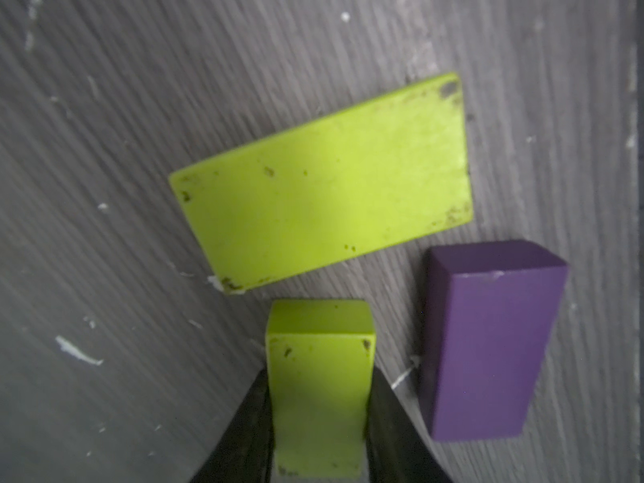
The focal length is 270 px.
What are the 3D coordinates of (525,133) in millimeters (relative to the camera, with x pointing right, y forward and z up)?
(51, 68, 25)

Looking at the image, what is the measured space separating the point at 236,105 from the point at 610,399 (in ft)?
0.526

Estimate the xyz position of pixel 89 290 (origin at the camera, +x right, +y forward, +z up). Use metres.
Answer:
(-0.073, 0.083, -0.014)

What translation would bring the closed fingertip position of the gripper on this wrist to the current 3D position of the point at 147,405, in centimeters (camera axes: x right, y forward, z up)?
(-6.4, 0.5, -1.0)

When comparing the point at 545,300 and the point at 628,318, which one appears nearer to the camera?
the point at 545,300

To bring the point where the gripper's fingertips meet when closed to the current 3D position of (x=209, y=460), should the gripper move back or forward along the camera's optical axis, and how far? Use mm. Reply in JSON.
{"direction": "back", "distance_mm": 37}

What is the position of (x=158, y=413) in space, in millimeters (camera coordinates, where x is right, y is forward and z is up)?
(-63, 104, -62)

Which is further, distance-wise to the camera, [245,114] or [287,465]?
[287,465]

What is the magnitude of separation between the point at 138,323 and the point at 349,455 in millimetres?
80

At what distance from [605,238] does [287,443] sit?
11.2 centimetres

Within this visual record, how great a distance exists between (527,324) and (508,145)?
44 mm

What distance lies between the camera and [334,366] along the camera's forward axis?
77 millimetres

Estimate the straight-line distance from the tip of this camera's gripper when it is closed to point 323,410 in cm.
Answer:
1.4

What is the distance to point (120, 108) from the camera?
0.063m

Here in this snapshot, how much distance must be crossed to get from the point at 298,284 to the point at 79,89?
0.072 metres

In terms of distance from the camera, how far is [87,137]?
66 millimetres

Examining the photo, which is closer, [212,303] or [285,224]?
[285,224]

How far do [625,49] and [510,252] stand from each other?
0.160 ft

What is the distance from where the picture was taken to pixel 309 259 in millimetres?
64

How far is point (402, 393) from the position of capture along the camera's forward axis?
0.102 metres

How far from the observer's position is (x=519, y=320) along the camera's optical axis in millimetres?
72

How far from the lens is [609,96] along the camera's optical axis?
0.212ft

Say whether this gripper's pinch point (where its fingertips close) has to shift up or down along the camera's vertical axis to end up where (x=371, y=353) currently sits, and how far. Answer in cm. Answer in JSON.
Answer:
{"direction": "up", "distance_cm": 1.9}

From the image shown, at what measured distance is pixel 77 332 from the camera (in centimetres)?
8.9

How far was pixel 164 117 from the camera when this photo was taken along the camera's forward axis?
0.064 m
